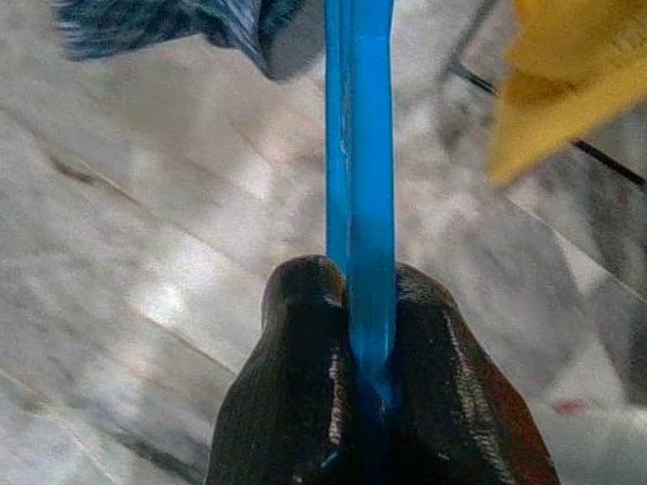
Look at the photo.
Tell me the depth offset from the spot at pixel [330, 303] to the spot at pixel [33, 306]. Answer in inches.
approximately 25.5in
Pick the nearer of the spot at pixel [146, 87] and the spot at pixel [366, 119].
the spot at pixel [366, 119]
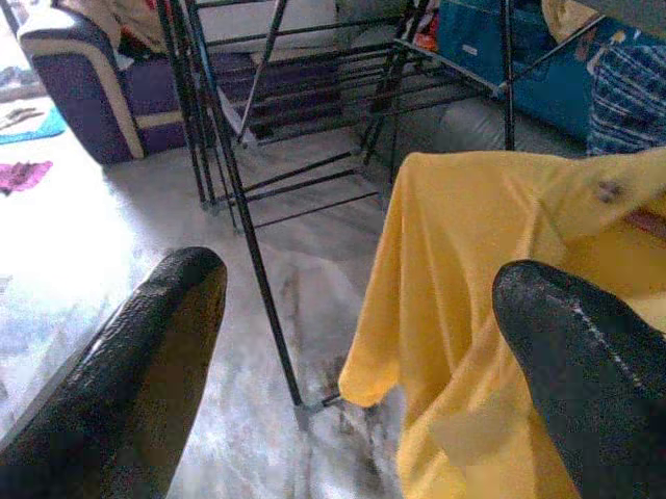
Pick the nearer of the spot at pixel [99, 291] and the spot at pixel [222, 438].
the spot at pixel [222, 438]
